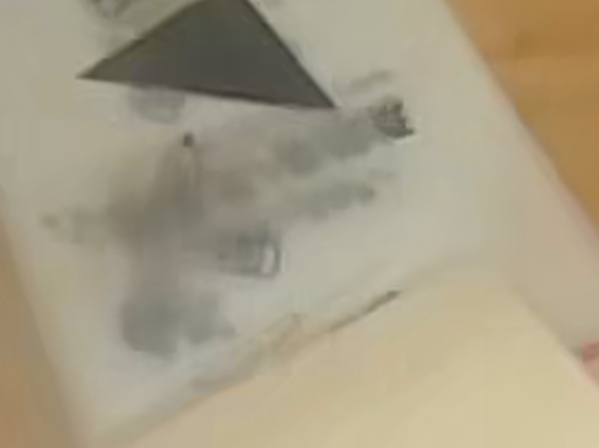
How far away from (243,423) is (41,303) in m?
0.090

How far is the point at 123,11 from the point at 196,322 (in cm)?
14.2

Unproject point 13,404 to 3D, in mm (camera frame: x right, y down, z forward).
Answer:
(-104, 65, 560)

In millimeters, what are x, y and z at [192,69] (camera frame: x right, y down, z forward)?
(-44, -63, 623)

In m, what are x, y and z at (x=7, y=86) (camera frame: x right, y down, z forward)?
(-0.118, -0.055, 0.618)

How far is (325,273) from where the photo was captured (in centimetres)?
58.7

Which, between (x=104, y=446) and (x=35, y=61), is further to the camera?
(x=35, y=61)

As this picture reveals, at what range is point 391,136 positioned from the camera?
608 millimetres

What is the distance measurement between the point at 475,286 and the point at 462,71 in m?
0.094

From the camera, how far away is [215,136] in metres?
0.611

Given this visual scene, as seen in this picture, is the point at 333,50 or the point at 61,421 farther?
the point at 333,50

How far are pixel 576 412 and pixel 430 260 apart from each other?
82 millimetres

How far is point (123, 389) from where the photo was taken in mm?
566

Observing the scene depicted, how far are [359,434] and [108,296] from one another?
0.358 feet

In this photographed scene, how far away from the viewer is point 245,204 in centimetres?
59.9

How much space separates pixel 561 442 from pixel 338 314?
0.315ft

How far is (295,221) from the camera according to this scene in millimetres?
596

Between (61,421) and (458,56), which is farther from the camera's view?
(458,56)

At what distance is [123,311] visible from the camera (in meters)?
0.580

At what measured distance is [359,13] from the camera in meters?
0.633

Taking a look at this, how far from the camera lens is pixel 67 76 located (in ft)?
2.037
